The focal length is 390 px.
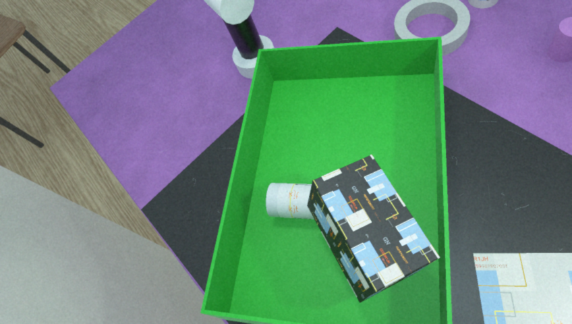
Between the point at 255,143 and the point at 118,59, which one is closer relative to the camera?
the point at 255,143

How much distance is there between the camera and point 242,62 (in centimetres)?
64.5

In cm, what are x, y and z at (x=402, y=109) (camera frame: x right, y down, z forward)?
(17.0, -7.6, 56.6)

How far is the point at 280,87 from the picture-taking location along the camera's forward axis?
2.106ft

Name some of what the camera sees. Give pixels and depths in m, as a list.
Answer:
- box [368,227]: 0.384 m

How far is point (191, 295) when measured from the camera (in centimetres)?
123.2

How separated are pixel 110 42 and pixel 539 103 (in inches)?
30.95

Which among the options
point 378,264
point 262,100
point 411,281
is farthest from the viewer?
point 262,100

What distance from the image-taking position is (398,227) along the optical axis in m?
0.385

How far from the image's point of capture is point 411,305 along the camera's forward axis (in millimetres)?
448

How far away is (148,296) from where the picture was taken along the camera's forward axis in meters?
0.938

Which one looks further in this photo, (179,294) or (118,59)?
(179,294)

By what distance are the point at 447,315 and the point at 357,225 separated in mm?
120

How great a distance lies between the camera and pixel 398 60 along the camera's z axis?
1.856 ft

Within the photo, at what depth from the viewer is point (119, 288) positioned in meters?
0.839

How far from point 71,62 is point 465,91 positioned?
2328mm

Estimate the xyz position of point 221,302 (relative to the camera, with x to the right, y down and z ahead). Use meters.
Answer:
(-0.079, 0.171, 0.474)

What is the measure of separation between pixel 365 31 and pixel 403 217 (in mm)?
383
